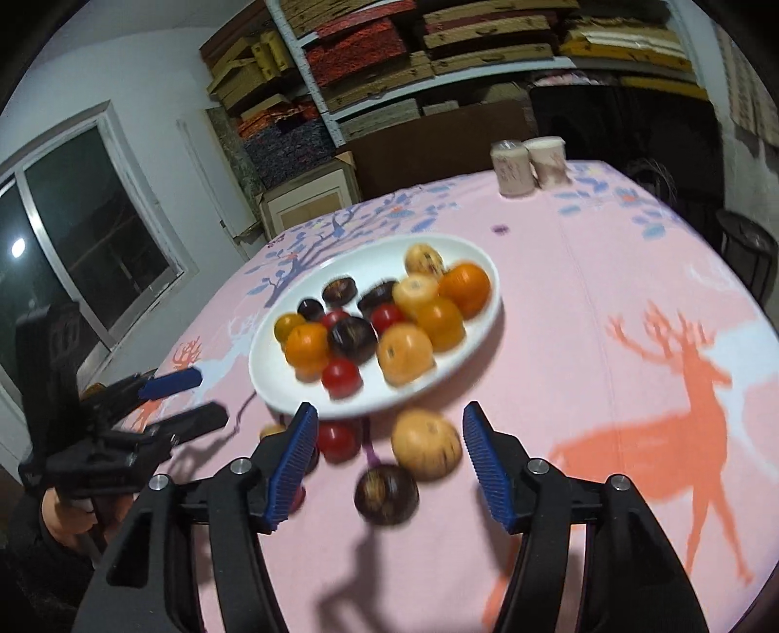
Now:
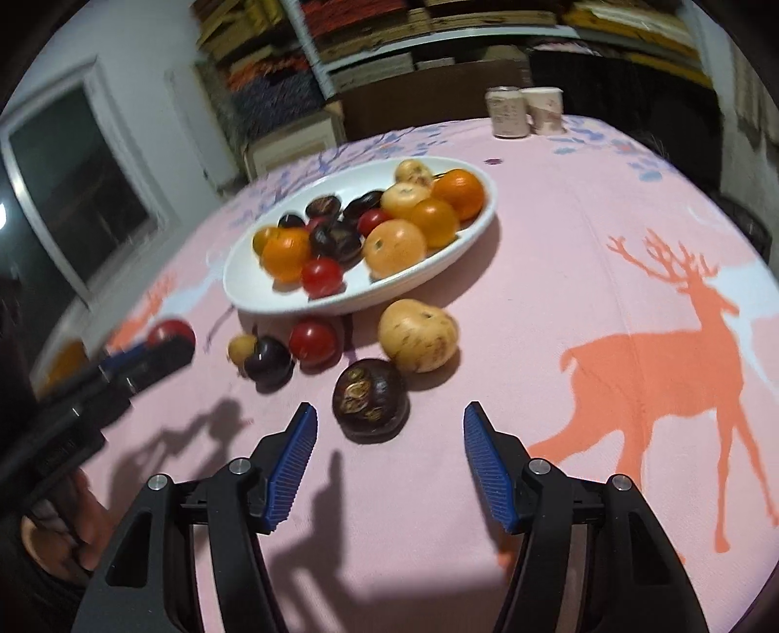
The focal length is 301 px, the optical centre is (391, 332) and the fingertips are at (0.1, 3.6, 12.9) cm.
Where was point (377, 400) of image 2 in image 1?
[391, 497]
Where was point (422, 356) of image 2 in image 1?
[428, 469]
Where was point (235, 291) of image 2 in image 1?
[261, 385]
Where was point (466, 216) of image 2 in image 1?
[472, 311]
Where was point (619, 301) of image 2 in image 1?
[611, 391]
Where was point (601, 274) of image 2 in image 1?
[597, 362]
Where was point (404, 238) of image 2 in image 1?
[414, 347]
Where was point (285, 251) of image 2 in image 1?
[305, 348]
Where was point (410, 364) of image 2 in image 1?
[418, 471]
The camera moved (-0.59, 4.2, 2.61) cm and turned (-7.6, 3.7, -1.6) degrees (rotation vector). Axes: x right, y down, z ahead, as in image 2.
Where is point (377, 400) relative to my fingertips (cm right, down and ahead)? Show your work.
Match in image 1: (391, 497)
Lens distortion: too large to triangulate
Depth ≈ 13.7 cm
Right of the camera = (x − centre x) × depth / focal length = (377 − 391) × 13.7 / 301 = -0.6 cm
Down from the camera = (y − centre y) × depth / focal length = (400 − 332) × 13.7 / 301 = 3.1 cm
From the fingertips = (right, down, depth) − fingertips = (-0.6, 3.1, 13.7) − (0.1, 3.6, 12.9) = (-0.7, -0.5, 0.8) cm
Would the fingertips close on that exact spot? maybe
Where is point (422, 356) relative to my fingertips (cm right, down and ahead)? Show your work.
Match in image 1: (428, 469)
Lens distortion: too large to triangulate
Depth ≈ 13.9 cm
Right of the camera = (x − centre x) × depth / focal length = (422 − 391) × 13.9 / 301 = 1.4 cm
Down from the camera = (y − centre y) × depth / focal length = (356 − 332) × 13.9 / 301 = 1.1 cm
From the fingertips = (right, down, depth) − fingertips = (1.4, 1.1, 13.9) − (0.1, 3.6, 12.9) = (1.3, -2.5, 1.0) cm
Would the fingertips close on that exact spot? no
